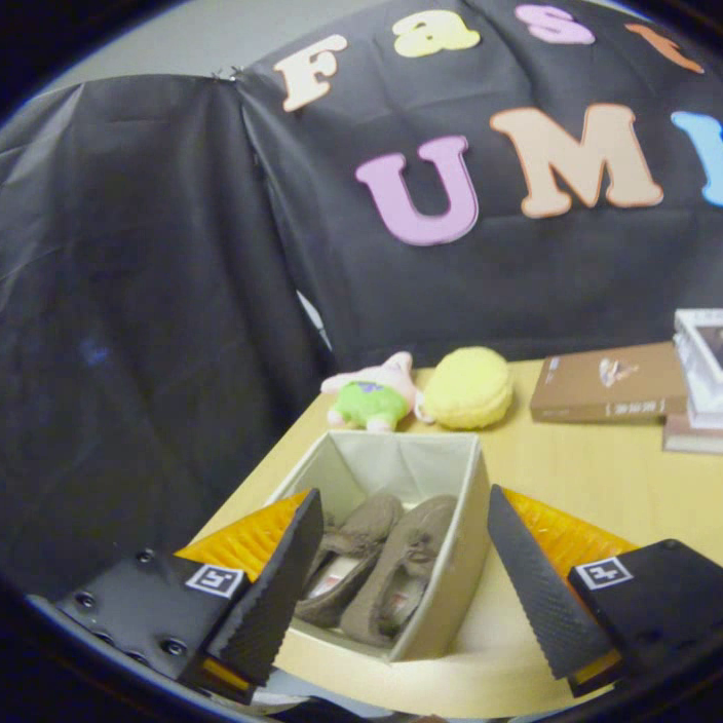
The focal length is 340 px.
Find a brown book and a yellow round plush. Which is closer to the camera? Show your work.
Brown book: pixel (608, 385), depth ≈ 48.5 cm
Yellow round plush: pixel (466, 392), depth ≈ 54.4 cm
Depths: 48.5 < 54.4
Closer: brown book
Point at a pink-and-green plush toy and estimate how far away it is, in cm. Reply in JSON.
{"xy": [380, 395], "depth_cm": 61.1}
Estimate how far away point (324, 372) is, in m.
1.063
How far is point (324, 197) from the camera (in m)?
0.853
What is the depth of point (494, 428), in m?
0.561
